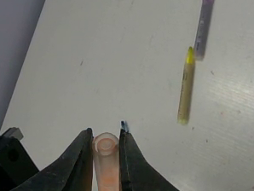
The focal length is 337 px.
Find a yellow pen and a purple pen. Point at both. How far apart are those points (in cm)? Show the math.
Yellow pen: at (187, 85), depth ~ 44.9 cm
Purple pen: at (206, 16), depth ~ 45.4 cm
Difference in the image plane ~ 9.8 cm
Depth difference = 45.4 - 44.9 = 0.5 cm
Distance = sqrt(difference in the image plane**2 + depth difference**2) = sqrt(9.8**2 + 0.5**2) = 9.8 cm
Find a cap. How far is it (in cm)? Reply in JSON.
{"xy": [107, 175], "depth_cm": 15.2}
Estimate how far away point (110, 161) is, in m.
0.147
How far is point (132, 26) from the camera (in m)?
0.555
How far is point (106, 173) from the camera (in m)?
0.151
